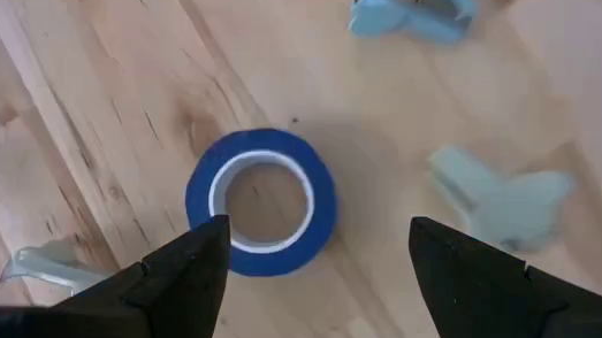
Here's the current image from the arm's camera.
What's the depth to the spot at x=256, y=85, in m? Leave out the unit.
0.180
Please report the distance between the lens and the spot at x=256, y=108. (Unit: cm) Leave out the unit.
17.9
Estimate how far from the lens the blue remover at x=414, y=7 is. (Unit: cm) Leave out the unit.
16.4
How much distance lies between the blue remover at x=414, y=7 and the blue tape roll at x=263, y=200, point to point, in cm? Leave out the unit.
10.9
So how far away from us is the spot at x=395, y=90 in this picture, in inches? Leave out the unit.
7.1
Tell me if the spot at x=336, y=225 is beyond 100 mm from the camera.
yes
